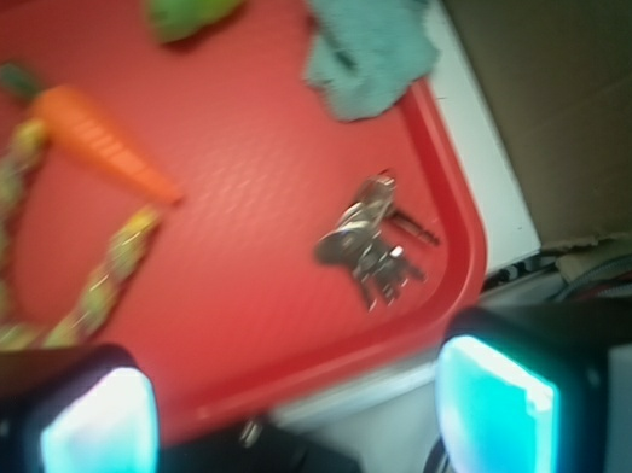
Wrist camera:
- How far into the scene is the surface at [58, 243], counting from the camera?
- 0.216 m
- How far from the camera would you say the surface at [626, 144] is?
- 0.172 m
- Camera-to-surface at [490, 111] range?
- 0.250 m
- Could you estimate how far the surface at [552, 282] is from the camera?
- 0.244 m
- what is distance of the surface at [179, 316] to the camera
- 0.218 m
- In this image, is the surface at [569, 73] over 0.3 m away from the camera? Answer yes or no.
- no
- depth from camera for the surface at [285, 111]
- 0.236 m
